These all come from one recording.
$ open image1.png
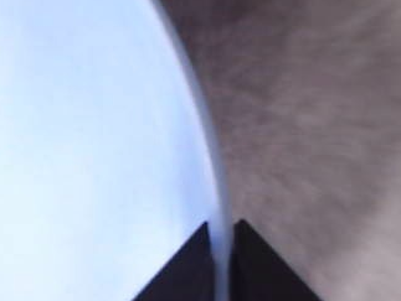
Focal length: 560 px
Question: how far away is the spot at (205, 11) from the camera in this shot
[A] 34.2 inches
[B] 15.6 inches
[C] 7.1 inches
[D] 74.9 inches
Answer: C

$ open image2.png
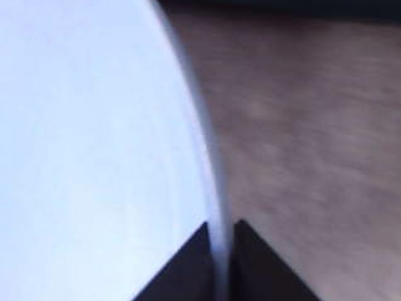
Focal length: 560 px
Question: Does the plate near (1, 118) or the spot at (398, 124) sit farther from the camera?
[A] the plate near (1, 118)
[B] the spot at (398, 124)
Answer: B

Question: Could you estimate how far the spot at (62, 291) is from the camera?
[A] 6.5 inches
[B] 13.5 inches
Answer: A

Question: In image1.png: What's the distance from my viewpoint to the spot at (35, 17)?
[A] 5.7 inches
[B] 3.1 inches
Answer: A

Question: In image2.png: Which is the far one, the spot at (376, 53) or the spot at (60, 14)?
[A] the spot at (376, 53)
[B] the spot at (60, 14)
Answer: A

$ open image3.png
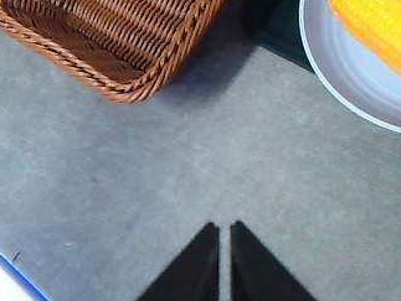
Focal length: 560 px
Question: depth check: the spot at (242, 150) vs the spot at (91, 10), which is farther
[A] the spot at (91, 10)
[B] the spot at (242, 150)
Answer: A

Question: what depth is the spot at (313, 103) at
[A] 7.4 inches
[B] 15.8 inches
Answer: B

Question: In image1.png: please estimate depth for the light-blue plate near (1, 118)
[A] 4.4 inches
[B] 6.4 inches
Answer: B

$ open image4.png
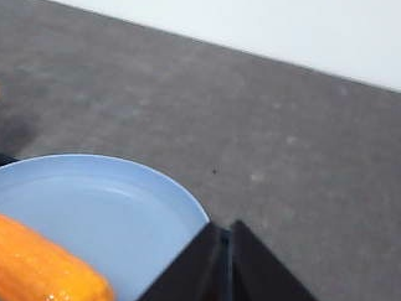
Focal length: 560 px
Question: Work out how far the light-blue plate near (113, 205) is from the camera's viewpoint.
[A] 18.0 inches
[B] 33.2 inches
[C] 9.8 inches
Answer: A

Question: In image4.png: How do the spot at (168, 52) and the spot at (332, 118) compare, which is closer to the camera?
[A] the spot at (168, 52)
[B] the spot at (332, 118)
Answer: B

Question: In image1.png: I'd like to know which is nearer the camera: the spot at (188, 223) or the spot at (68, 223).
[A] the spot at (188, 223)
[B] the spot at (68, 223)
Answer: A

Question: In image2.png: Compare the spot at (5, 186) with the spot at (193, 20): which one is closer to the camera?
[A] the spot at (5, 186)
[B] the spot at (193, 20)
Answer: A

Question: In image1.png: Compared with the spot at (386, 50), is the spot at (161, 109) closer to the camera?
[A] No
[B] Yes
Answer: B

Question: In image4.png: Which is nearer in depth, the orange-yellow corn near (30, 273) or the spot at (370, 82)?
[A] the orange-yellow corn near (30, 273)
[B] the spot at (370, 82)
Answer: A

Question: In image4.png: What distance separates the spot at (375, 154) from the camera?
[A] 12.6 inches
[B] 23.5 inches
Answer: B

